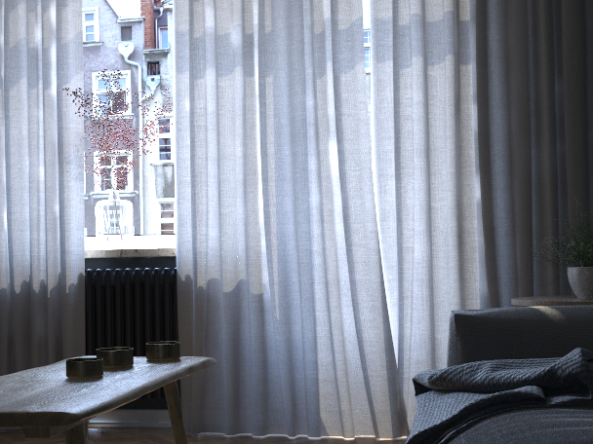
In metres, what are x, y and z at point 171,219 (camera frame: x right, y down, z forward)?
(-0.62, -0.01, 4.28)

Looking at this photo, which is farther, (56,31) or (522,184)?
(56,31)

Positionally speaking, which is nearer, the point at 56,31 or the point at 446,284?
the point at 446,284

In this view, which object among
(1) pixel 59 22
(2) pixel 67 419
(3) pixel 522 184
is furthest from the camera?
(1) pixel 59 22

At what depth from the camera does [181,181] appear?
12.7 ft

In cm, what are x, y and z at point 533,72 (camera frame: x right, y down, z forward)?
(100, -63, 369)

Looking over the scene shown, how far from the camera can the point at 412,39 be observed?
3777 millimetres

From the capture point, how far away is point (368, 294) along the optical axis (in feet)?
12.0

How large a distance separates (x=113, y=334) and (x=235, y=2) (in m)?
1.61

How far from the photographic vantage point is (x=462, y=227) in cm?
367

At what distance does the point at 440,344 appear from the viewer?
3648mm

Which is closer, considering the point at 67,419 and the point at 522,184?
the point at 67,419

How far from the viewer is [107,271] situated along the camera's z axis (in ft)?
12.9

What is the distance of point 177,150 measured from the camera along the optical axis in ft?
12.8

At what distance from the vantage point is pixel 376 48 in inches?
149

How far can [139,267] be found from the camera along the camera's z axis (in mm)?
4073

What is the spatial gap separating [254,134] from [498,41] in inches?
44.1

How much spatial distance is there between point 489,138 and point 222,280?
1.29 metres

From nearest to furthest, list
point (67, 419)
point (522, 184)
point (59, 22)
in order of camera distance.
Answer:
point (67, 419) → point (522, 184) → point (59, 22)

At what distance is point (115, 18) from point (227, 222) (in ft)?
4.33

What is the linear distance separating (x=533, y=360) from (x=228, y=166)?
2000 mm

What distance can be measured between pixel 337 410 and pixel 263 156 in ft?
3.76

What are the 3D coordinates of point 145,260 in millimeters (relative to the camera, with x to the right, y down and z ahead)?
(-712, 182, 4071)
